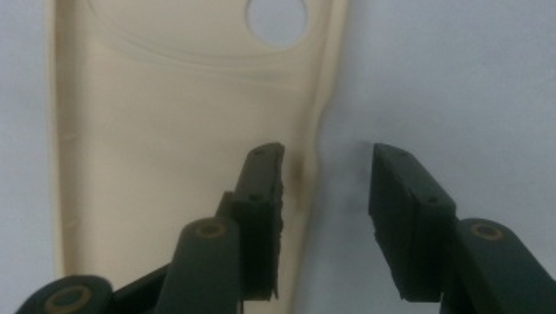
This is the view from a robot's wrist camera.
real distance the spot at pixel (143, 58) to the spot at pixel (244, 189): 6 cm.
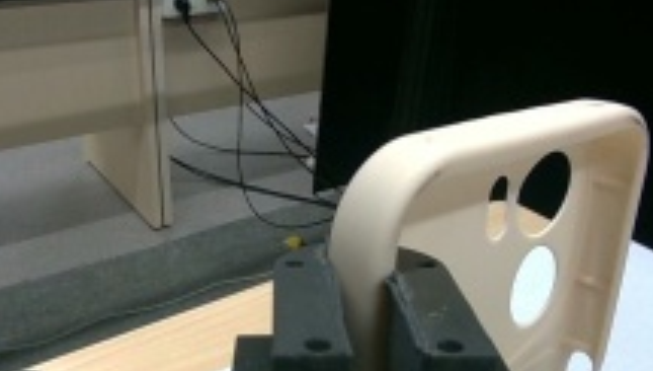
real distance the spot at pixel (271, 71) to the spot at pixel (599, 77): 91 cm.
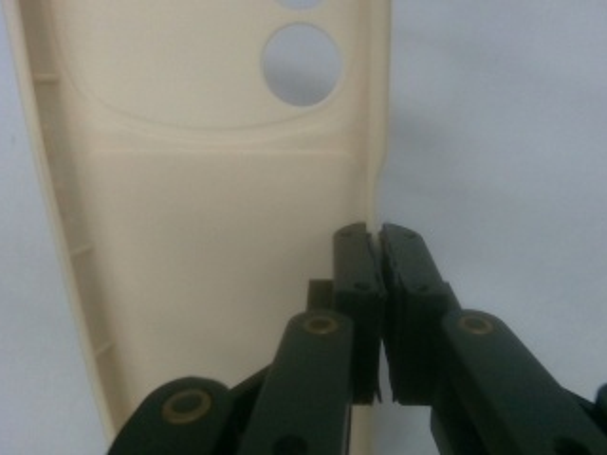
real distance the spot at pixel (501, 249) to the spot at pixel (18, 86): 19 cm.
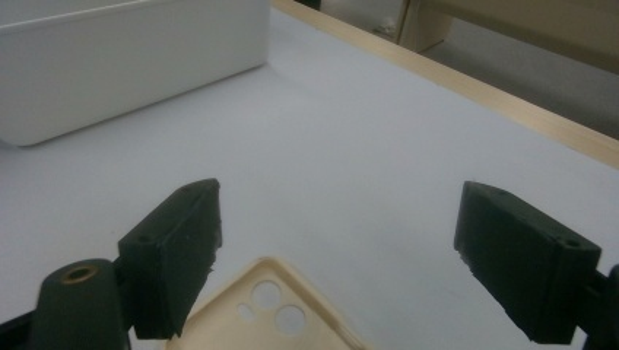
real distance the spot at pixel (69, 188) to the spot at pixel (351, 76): 30 cm.
